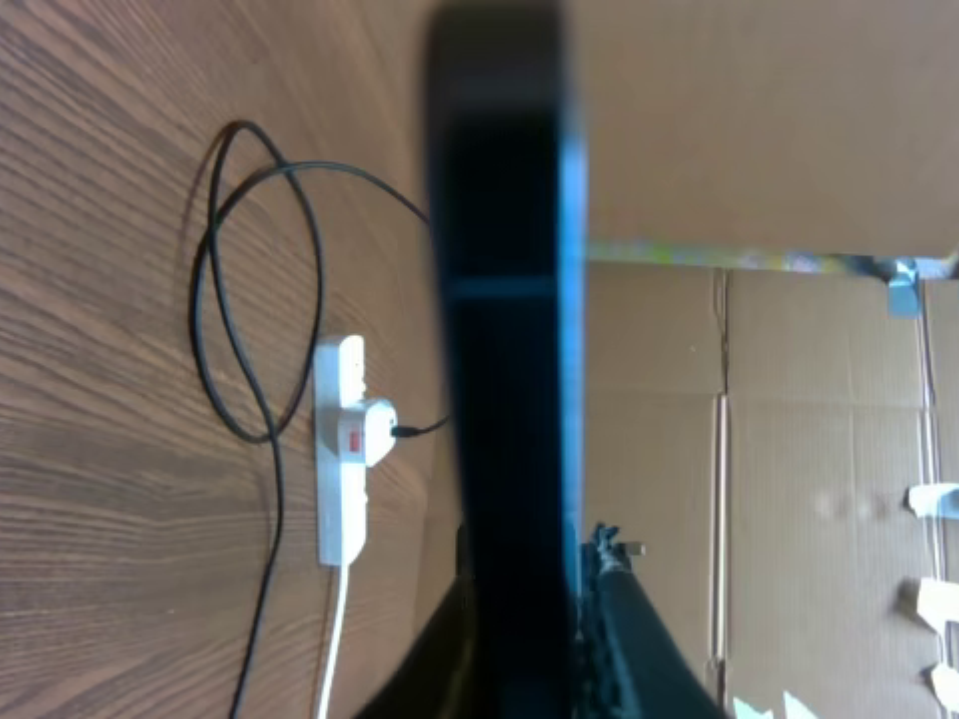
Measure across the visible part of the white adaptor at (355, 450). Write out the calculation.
Actual size: about 6.1 cm
Edge pixels: (315, 452), (387, 450)
Size in pixels = sqrt((387 - 315)^2 + (452 - 450)^2) = 72 px
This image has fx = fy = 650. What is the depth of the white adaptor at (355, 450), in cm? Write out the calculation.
Distance = focal length * actual size / size in pixels = 650 * 6.1 / 72 = 55.1 cm
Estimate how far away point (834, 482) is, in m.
0.952
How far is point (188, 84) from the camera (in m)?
0.349
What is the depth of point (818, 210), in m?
0.875
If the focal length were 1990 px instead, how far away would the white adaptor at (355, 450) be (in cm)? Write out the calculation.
Distance = focal length * actual size / size in pixels = 1990 * 6.1 / 72 = 168.6 cm
